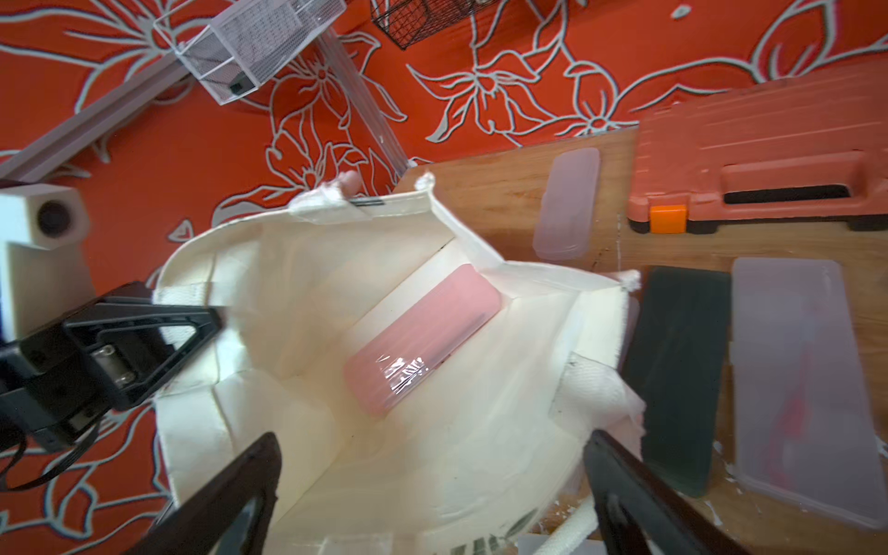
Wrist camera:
### Robot, is the pink rectangular pencil case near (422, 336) under 40 centimeters from your finger tips?
A) Yes
B) No
A) Yes

